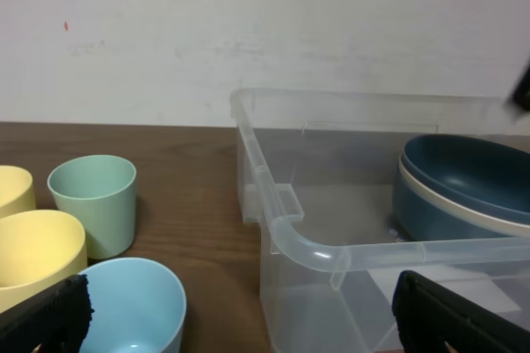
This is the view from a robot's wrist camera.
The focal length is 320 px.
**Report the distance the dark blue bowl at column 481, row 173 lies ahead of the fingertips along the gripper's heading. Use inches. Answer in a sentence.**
The dark blue bowl at column 481, row 173 lies ahead of the gripper tips, along the gripper axis, by 11.2 inches.

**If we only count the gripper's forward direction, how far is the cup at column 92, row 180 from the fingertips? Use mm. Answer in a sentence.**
The remaining forward travel before the fingers are even with the cup at column 92, row 180 is 219 millimetres.

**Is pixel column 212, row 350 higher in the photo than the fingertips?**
No.

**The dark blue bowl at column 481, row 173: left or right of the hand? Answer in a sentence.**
Aligning the TCP with the dark blue bowl at column 481, row 173 requires a shift to the right.

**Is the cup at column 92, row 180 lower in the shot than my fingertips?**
No.

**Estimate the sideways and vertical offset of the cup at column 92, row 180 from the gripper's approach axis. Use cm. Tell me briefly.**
Move 14.6 centimetres left and 7.4 centimetres down.

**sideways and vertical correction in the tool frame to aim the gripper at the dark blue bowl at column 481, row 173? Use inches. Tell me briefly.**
Shift 12.0 inches right and 3.7 inches down.

